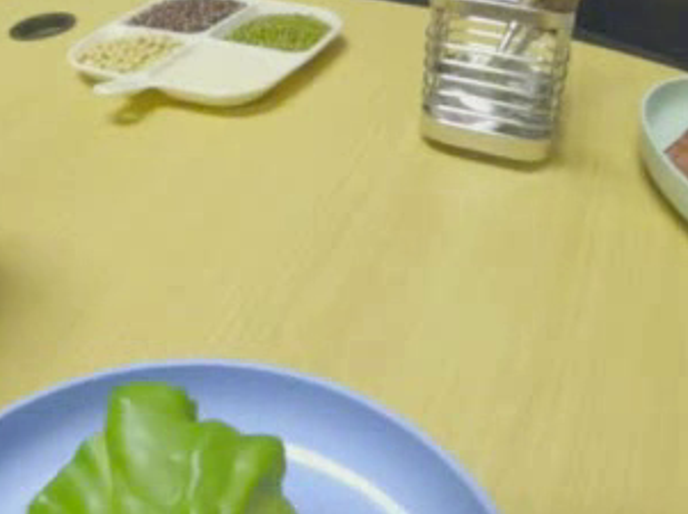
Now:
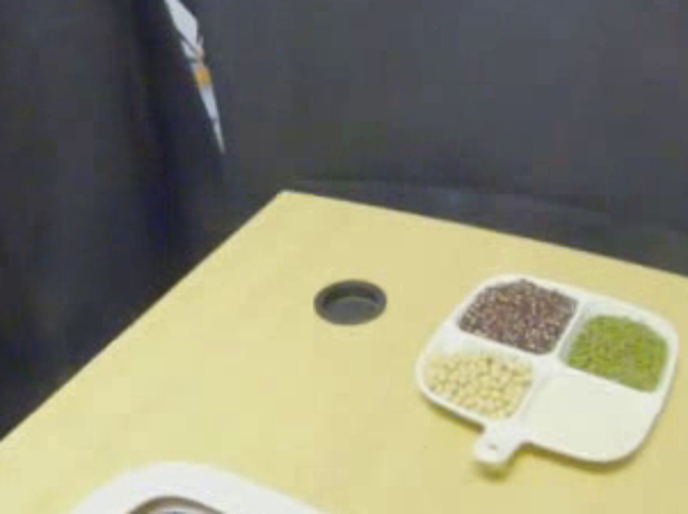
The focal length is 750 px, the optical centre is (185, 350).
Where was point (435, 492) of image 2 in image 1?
[63, 141]
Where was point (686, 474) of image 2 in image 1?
[333, 118]
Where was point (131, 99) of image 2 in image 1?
out of view
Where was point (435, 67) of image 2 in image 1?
out of view
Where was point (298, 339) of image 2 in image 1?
out of view
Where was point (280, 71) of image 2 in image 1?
out of view
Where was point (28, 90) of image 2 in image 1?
out of view
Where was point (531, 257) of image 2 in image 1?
out of view
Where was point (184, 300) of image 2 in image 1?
out of view
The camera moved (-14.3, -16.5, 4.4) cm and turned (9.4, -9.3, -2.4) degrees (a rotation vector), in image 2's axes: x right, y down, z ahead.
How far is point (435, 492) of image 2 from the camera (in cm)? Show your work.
Same point in image 1: (63, 141)
Lens distortion: too large to triangulate
Depth ≈ 40.5 cm
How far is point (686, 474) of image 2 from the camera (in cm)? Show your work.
Same point in image 1: (333, 118)
Lens distortion: too large to triangulate
Depth ≈ 36.9 cm
